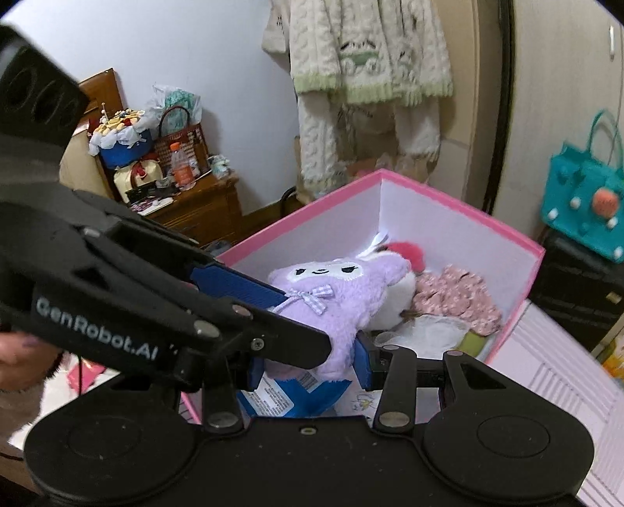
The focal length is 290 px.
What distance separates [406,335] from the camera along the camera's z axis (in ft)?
0.766

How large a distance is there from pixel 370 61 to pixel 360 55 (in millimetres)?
32

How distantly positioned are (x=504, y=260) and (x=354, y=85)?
0.662 m

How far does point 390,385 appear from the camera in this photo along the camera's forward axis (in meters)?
0.079

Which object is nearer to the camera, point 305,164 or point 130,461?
point 130,461

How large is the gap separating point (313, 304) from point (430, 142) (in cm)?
106.2

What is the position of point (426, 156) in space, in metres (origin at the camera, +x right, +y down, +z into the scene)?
(0.453, -0.437, 0.995)

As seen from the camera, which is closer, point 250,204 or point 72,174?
point 72,174

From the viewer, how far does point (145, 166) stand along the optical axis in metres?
0.871

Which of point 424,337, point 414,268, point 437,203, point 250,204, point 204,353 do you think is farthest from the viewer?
point 250,204

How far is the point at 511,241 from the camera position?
0.216 metres

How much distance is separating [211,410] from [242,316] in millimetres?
33

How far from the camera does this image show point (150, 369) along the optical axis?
0.063 meters

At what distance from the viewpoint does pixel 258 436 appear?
0.056m

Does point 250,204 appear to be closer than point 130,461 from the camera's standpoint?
No

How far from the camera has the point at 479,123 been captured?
0.823 m

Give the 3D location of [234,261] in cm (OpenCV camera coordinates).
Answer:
(-6.3, -0.7, 23.9)

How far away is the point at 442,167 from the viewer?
1047 millimetres

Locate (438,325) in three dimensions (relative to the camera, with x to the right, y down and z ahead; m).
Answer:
(0.107, 0.046, 0.220)

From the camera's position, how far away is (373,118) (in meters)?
1.111

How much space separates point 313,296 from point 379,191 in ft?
0.724

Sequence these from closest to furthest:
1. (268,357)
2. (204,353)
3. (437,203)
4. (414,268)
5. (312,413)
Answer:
(204,353) → (268,357) → (312,413) → (437,203) → (414,268)

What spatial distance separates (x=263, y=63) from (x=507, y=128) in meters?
1.019
